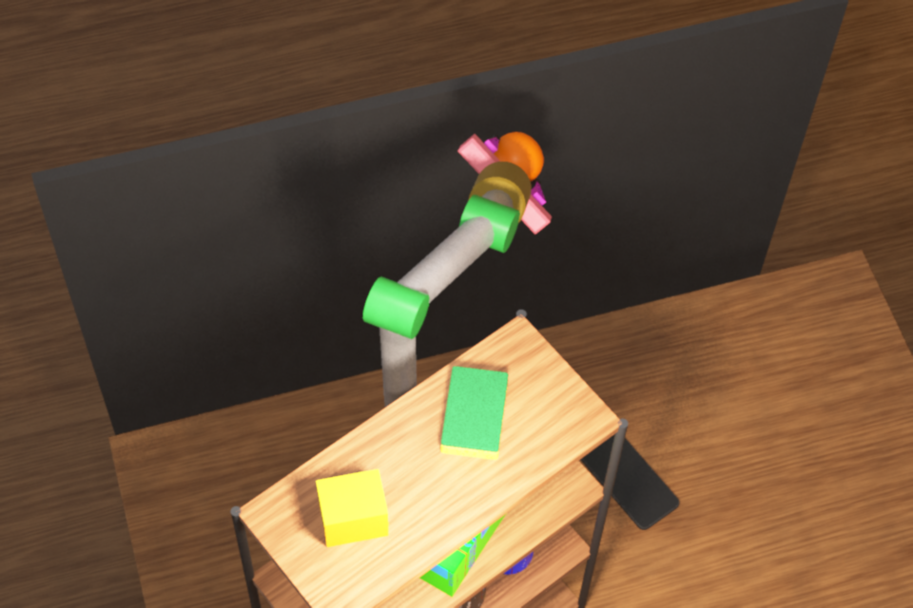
Work out how far the spot at pixel (903, 77) is from the camera's viewpoint. Give it in centimetres. Just the number. 395
Quick one: depth of the block at pixel (353, 507)? Give it in centimetres. Just the number. 190
Which would the camera see as farther away: the spot at pixel (423, 373) or the sponge at pixel (475, 412)? spot at pixel (423, 373)
From this vantage point, how far off is the spot at pixel (521, 44)? Give it in centimetres. Just the number. 397
What's the distance from my viewpoint to the spot at pixel (554, 475)? Give it in centimetres. Just the number. 200
How far off is the sponge at pixel (475, 412) from the block at pixel (353, 507)? Give it in centimetres. Just the number. 19
